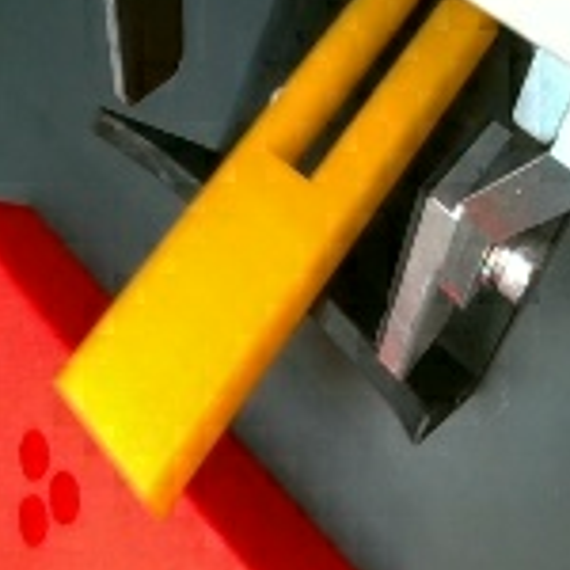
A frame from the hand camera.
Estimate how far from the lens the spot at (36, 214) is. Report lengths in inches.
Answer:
11.6 inches from the camera.
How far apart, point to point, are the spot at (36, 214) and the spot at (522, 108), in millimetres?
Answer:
About 252 millimetres, straight-line.
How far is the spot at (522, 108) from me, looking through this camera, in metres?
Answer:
Roughly 0.108 metres.
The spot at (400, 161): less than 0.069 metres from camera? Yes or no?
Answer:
no
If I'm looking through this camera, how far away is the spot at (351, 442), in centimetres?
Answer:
Roughly 22.2 centimetres.
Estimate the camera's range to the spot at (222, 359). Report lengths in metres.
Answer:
The spot at (222, 359) sits about 0.145 metres away.
